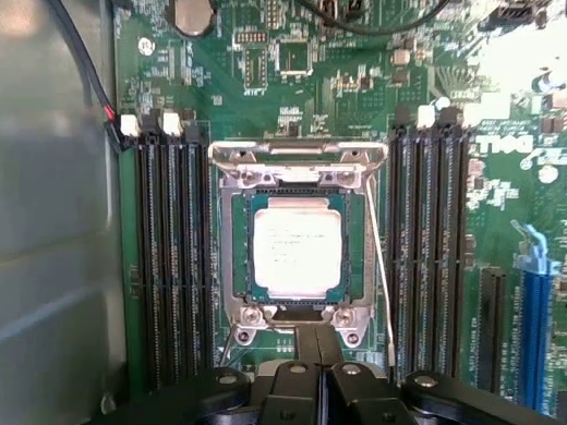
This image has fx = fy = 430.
### What distance separates the board at pixel (260,63) from the motherboard at pixel (370,105)?
0.058 m

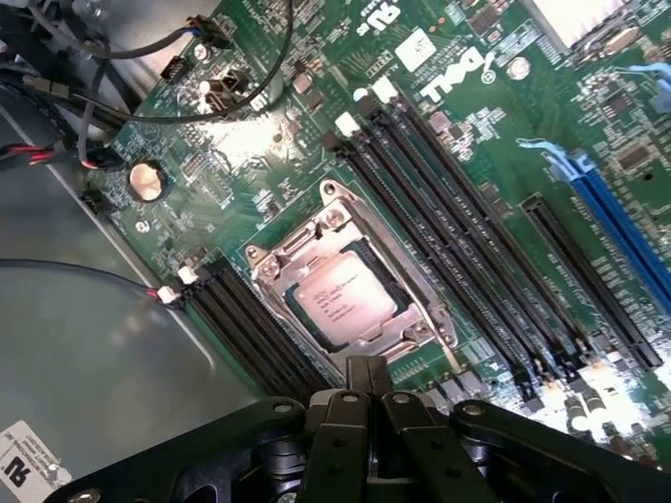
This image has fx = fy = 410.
### What distance separates the green board at pixel (261,148) from the cpu at pixel (343,299)?
0.084 m

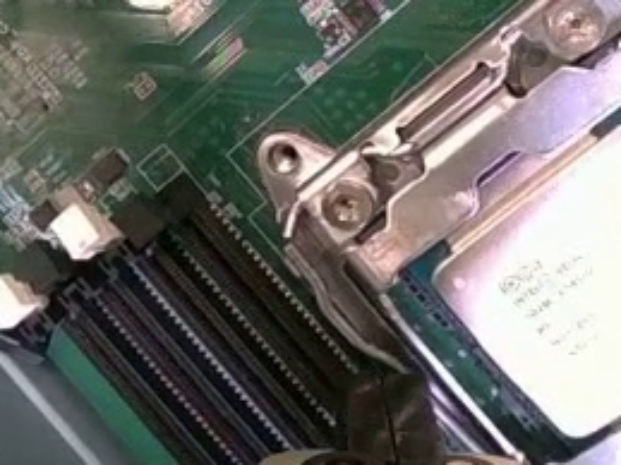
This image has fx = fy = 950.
### What distance separates the processor socket at pixel (346,197) from the cpu at pixel (610,274)?
0.043 m

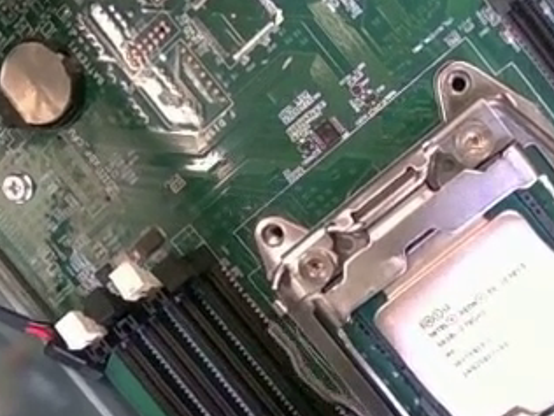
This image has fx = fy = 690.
### What distance separates the cpu at pixel (504,320) from point (412,320)?
0.020 m

